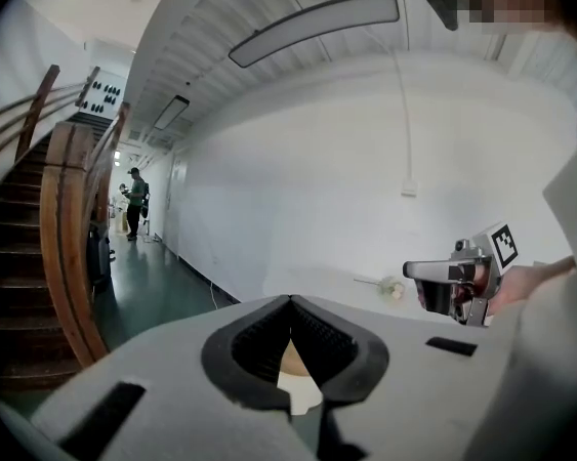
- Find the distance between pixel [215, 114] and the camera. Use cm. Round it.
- That's 189 cm.
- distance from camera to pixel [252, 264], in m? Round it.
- Looks like 1.45 m.
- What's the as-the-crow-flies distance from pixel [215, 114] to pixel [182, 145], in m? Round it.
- About 1.21 m apart.
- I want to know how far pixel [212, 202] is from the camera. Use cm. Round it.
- The depth is 181 cm.
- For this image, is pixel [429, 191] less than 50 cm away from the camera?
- No.
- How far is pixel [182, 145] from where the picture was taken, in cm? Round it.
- Looks like 252 cm.
